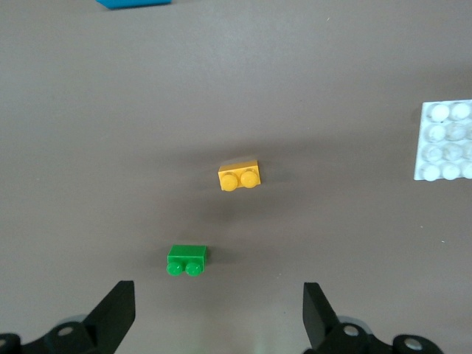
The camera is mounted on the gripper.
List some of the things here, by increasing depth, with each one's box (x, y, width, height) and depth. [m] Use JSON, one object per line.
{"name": "yellow toy brick", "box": [218, 160, 43, 32], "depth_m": 0.431}
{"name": "white studded baseplate", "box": [414, 100, 58, 81], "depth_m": 0.450}
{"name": "green toy brick", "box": [167, 245, 40, 32], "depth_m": 0.488}

